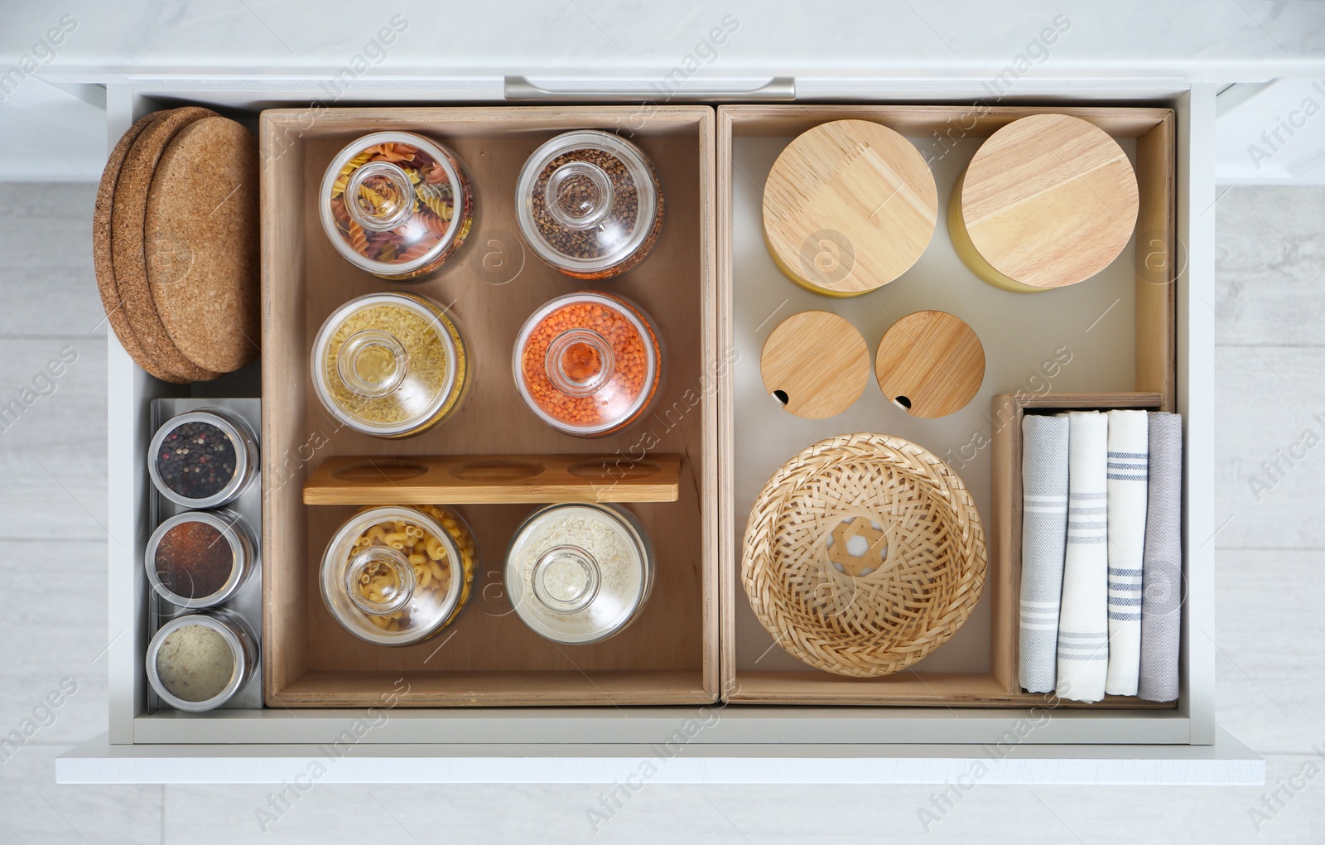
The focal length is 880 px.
Q1. How much distance lies between the stacked cork mat at x=180, y=245 and the white tea towel at x=1086, y=562, point to point? Give it in inches. Roughly is fine.
A1. 24

Q2. i need the depth for the wooden storage box at x=488, y=424
Give it in inches. Roughly is fine.
A2. 26

Q3. How far is the wooden storage box at x=488, y=424 from the round cork trivet at x=137, y=247? Give it in inches. Roughly is fine.
A3. 10

Q4. From where this photo was taken, how far away is the round cork trivet at x=137, y=247? Give it in inches. Roughly is fine.
A4. 21

Q5. Could you estimate how far the stacked cork mat at x=180, y=245 is from the camera? Give it in inches. Roughly is fine.
A5. 22

Q6. How far is pixel x=1259, y=416 located from pixel x=928, y=724? Give it in inches. Roughly is fine.
A6. 19

